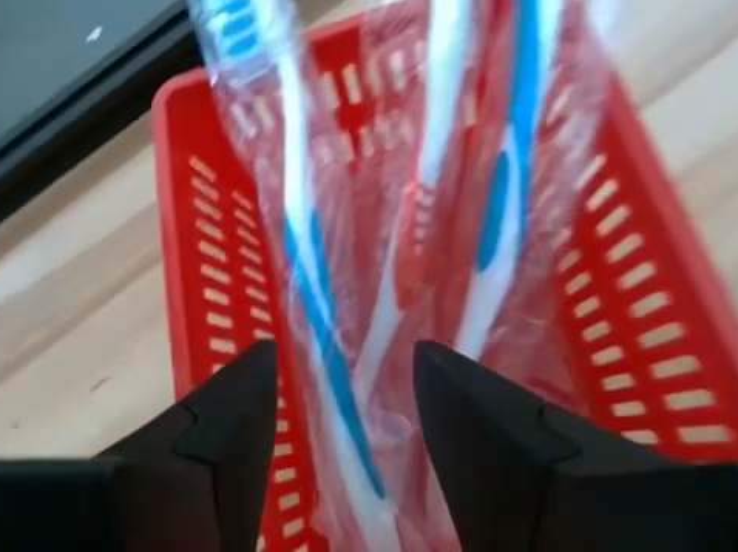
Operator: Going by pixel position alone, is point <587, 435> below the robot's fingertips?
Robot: Yes.
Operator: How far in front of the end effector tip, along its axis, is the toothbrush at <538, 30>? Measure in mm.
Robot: 30 mm.
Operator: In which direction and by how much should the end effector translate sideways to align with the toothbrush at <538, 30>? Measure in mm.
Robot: Right by 44 mm.
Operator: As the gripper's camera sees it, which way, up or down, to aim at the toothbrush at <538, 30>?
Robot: Up.
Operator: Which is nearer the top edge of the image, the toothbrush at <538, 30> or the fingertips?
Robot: The toothbrush at <538, 30>.
